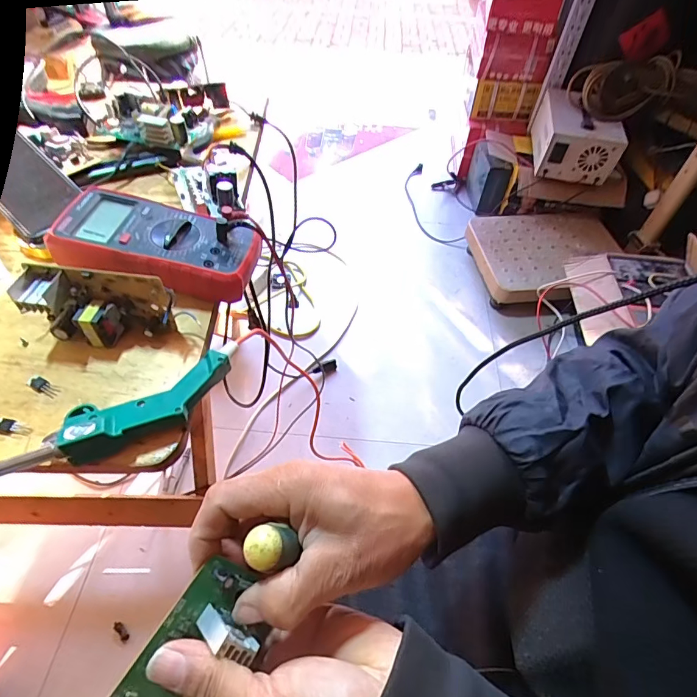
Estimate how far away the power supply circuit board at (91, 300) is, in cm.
36.4
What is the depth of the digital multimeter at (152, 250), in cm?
41.6
